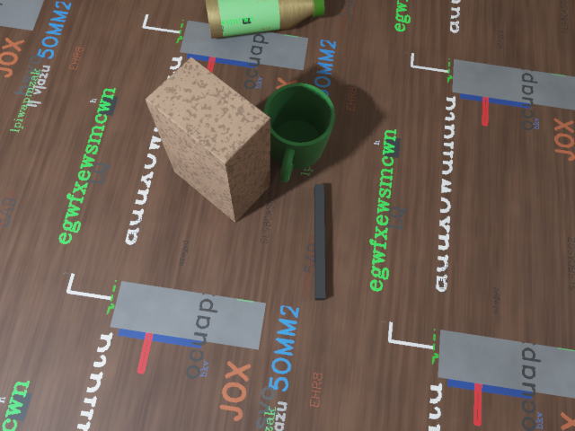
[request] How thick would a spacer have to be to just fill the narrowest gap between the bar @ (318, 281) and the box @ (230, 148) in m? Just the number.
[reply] 0.053
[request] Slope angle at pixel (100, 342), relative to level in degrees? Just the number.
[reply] 0
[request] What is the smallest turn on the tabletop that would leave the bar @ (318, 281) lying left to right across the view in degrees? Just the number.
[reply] 89
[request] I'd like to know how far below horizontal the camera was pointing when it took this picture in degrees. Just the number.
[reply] 71
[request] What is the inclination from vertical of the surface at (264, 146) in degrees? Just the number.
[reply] 0
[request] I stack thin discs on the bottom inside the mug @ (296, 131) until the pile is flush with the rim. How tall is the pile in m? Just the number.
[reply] 0.069
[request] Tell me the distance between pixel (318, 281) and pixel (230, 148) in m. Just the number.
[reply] 0.195
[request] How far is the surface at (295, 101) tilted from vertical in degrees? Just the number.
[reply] 4
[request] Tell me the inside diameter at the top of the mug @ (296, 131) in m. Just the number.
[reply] 0.070
